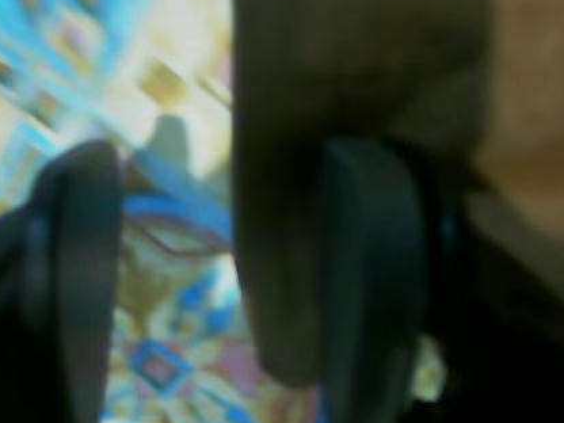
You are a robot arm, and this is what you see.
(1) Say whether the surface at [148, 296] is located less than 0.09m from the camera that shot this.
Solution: No
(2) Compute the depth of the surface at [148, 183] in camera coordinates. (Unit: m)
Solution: 0.157m, roughly.
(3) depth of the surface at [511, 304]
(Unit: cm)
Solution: It's about 8.6cm away.
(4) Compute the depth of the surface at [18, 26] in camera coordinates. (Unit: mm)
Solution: Somewhere near 148mm.
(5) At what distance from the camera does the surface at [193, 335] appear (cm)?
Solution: It's about 17.1cm away.
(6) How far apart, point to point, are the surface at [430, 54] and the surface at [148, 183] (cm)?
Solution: I get 6.6cm.
